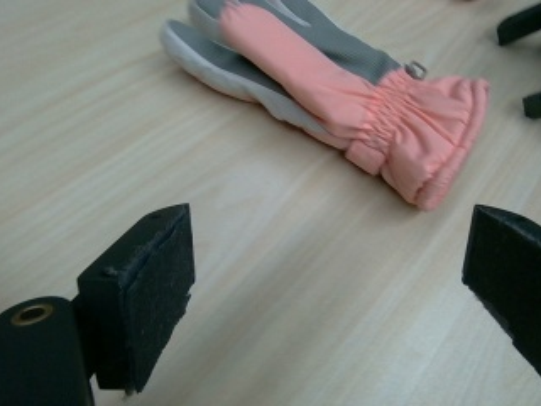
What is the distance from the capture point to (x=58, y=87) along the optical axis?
245 millimetres

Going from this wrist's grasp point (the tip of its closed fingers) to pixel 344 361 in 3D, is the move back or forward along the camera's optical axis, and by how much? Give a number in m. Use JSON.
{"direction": "forward", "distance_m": 0.072}

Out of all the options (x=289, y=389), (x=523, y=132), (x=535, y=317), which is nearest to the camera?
(x=535, y=317)

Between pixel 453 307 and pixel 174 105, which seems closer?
pixel 453 307

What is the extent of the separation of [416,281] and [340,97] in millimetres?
115

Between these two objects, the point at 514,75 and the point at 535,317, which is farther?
the point at 514,75

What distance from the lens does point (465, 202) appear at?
0.234 m

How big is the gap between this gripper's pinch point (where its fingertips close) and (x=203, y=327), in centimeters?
10.5

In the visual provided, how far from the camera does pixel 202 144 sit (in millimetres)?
234

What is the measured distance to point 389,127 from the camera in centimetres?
20.4

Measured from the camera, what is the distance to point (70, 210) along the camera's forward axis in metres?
0.207

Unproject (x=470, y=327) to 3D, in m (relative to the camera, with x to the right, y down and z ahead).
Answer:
(0.113, 0.070, 0.198)

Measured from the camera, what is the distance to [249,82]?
228 mm

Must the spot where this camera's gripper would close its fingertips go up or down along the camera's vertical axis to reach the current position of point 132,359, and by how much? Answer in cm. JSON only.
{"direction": "down", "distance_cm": 2.0}

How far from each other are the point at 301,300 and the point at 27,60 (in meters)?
0.235

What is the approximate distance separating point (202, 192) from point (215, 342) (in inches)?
3.32

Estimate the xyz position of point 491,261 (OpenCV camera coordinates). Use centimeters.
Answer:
(5.2, 1.4, 8.2)

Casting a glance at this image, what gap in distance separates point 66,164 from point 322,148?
0.154m

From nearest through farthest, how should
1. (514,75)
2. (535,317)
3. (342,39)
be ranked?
(535,317), (342,39), (514,75)

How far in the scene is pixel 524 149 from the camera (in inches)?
10.31

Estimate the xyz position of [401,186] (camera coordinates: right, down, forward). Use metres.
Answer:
(0.076, -0.009, 0.206)

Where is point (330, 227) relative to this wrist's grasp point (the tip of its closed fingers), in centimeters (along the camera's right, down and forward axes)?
(1.8, 0.7, 10.4)

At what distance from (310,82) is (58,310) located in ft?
0.580

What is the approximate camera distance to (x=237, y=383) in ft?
0.576

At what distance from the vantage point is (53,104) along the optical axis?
0.780 ft

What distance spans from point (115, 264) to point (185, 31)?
20.8 centimetres

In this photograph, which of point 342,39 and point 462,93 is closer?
point 462,93
